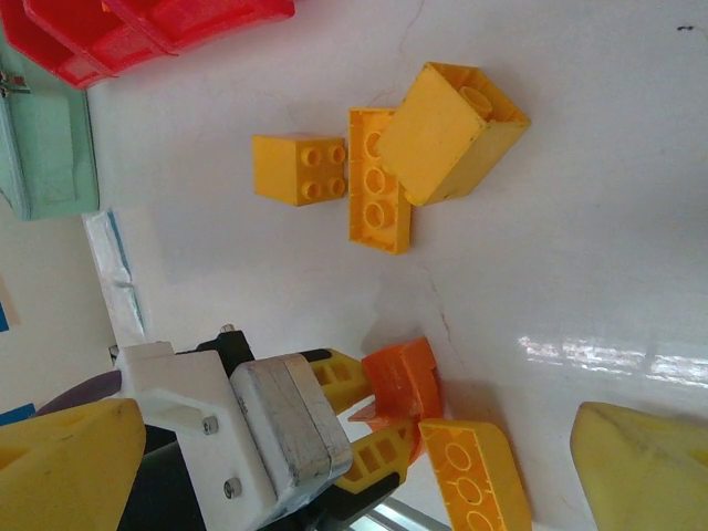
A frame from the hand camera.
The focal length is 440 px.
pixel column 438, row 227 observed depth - 194 millimetres
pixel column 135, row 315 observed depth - 573 millimetres
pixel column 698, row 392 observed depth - 136 millimetres
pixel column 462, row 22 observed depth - 163 millimetres
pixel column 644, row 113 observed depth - 129 millimetres
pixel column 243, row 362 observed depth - 141 millimetres
